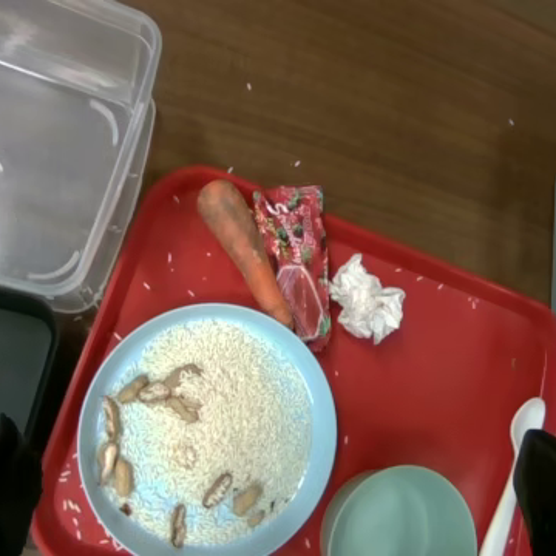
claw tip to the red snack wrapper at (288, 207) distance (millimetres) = 320
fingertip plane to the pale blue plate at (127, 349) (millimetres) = 227
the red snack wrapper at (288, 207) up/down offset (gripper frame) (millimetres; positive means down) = 53
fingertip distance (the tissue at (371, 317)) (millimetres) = 296
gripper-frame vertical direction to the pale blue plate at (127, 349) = down
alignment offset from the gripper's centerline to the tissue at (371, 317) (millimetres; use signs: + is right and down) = [72, 122]
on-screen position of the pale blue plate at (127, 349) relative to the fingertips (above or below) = above
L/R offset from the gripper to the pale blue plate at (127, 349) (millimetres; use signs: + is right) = -106
